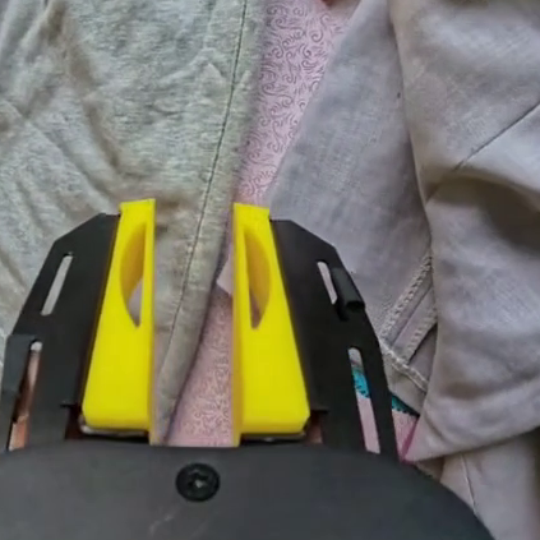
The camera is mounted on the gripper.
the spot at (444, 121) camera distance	0.11m
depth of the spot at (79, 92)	0.20m
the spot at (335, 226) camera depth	0.18m
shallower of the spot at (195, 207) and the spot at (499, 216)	the spot at (499, 216)
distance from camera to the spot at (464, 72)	0.10m
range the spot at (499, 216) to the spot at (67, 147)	0.26m
